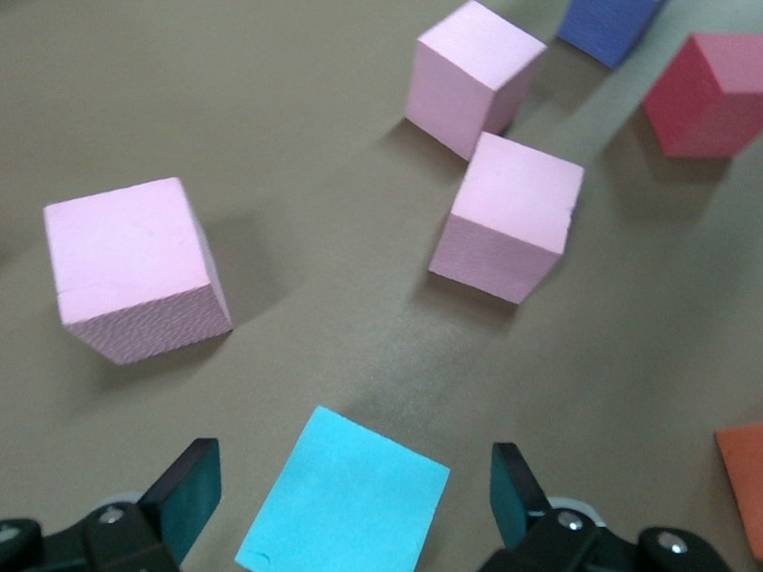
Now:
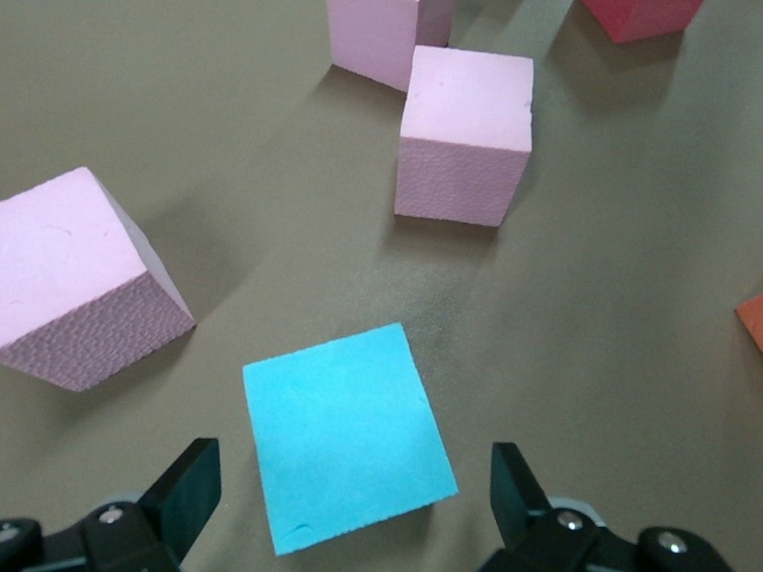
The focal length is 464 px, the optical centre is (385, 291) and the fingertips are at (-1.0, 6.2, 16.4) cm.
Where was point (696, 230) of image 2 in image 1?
[698, 350]
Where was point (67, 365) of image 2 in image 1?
[120, 343]
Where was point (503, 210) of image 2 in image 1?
[526, 292]
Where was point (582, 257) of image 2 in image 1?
[587, 351]
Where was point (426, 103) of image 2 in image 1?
[480, 187]
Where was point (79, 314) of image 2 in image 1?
[145, 307]
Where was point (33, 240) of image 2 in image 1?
[122, 233]
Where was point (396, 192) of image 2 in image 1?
[435, 252]
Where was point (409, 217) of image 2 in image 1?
[441, 276]
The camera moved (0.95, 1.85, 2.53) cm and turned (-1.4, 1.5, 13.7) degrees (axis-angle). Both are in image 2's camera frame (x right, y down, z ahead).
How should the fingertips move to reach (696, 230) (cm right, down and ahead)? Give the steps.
In image 1: (698, 350)
Lens distortion: small
With the camera's turn undone = (698, 350) rotated by (1.4, -1.5, -13.7) degrees = (684, 265)
Shift in y = 265 - 230 = 35 px
Pixels from centre = 265 - 291 = -26 px
Depth = (focal length · move down - pixels from centre · move ahead) / shift = (464 · 1.85 - (-26) · 2.53) / 35 = (858.4 - (-65.78)) / 35 = 924.18 / 35 = 26.4 cm
Right of the camera ≈ 18.0 cm
Down from the camera ≈ -3.5 cm
From the fingertips = (right, down, depth) - fingertips = (18.0, -3.5, 26.4) - (-1.0, 6.2, 16.4) = (19.0, -9.7, 10.0) cm
Would closing now pinch that exact spot? no
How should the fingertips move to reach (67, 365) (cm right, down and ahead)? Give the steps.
In image 1: (120, 343)
Lens distortion: small
With the camera's turn undone = (120, 343) rotated by (1.4, -1.5, -13.7) degrees = (124, 396)
Shift in x = 124 - 67 = 57 px
Pixels from centre = 124 - 385 = -261 px
Depth = (focal length · move right - pixels from centre · move ahead) / shift = (464 · 0.95 - (-261) · 2.53) / 57 = (440.8 - (-660.33)) / 57 = 1101.13 / 57 = 19.3 cm
Right of the camera ≈ -13.4 cm
Down from the camera ≈ 3.1 cm
From the fingertips = (right, down, depth) - fingertips = (-13.4, 3.1, 19.3) - (-1.0, 6.2, 16.4) = (-12.4, -3.1, 2.9) cm
Would closing now pinch that exact spot? no
